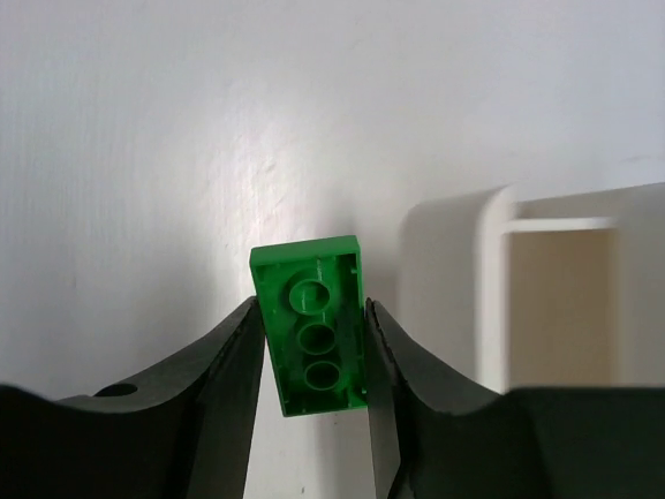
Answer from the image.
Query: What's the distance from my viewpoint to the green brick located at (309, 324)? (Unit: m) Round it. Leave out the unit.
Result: 0.13
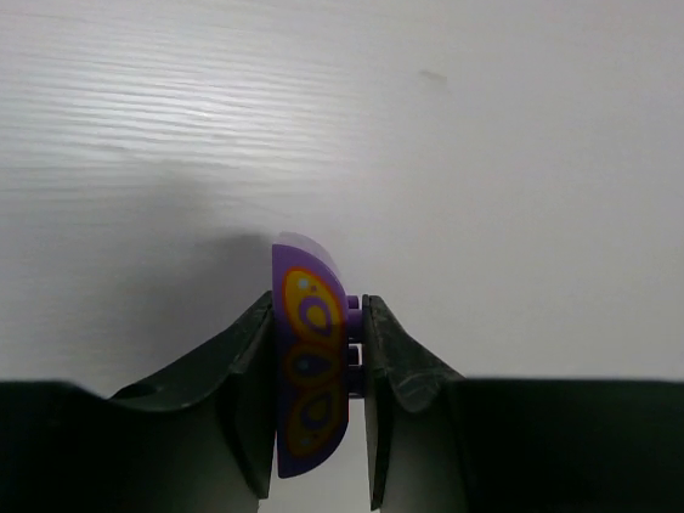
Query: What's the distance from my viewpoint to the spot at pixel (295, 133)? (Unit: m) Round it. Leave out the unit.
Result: 0.18
